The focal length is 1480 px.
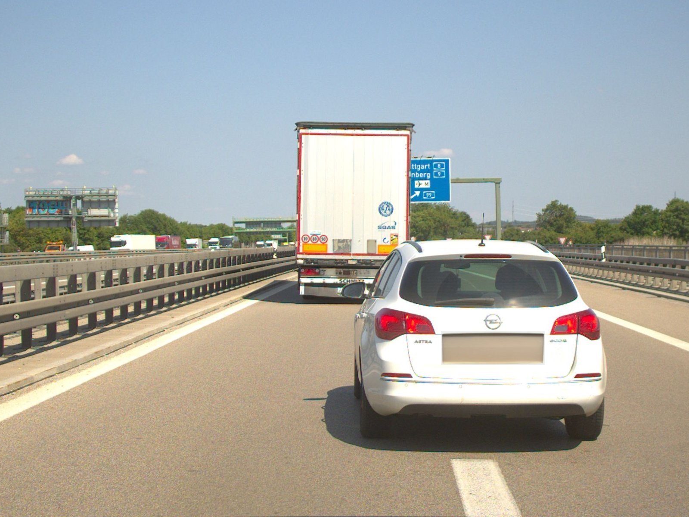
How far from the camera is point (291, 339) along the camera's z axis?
21509 millimetres

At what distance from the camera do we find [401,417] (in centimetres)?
939

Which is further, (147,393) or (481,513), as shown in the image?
(147,393)

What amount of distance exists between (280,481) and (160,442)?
1865mm

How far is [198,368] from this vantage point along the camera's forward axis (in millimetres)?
16788

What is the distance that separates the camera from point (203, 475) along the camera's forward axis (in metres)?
9.40

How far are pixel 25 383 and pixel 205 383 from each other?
6.26 feet

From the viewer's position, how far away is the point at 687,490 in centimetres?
909

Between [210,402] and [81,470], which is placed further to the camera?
[210,402]

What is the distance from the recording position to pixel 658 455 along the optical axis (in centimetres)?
1045

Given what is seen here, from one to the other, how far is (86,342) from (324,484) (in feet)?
34.9

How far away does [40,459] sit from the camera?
393 inches

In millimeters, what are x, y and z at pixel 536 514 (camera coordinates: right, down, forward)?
(1062, 1406, 8179)

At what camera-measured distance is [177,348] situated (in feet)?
64.7

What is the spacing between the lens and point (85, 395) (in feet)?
45.6

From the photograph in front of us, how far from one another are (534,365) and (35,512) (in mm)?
3303

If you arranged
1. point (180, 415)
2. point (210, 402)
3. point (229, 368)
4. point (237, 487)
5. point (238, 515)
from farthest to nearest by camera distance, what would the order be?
point (229, 368)
point (210, 402)
point (180, 415)
point (237, 487)
point (238, 515)

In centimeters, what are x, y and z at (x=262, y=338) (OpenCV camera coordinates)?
(-121, 117, 2161)

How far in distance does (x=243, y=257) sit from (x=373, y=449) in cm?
3132

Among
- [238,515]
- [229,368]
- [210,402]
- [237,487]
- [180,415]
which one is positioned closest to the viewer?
[238,515]

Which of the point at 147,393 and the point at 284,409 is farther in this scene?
the point at 147,393

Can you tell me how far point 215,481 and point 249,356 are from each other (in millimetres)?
9224

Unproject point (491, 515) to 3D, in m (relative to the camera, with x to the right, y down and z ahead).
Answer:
(0.81, 1.40, 8.13)
